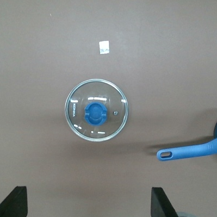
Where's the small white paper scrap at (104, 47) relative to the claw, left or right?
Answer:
right
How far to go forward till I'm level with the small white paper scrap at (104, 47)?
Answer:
15.8 inches
